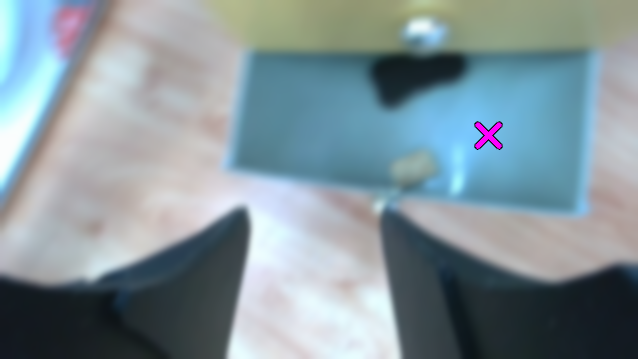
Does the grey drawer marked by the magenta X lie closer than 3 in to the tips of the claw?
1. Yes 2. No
2.
